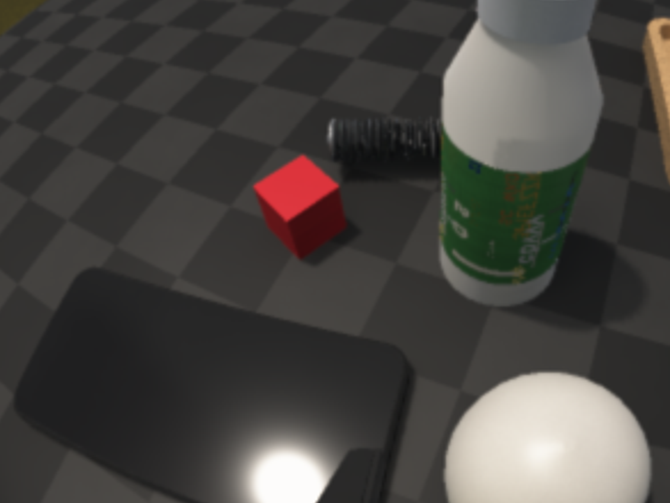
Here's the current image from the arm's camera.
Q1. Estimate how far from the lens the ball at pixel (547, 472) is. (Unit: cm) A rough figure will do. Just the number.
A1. 10

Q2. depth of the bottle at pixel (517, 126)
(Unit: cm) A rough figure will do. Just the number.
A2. 12

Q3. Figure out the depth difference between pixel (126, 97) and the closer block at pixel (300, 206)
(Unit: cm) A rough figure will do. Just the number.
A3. 11

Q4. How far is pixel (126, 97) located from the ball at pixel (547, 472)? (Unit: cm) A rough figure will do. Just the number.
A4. 31

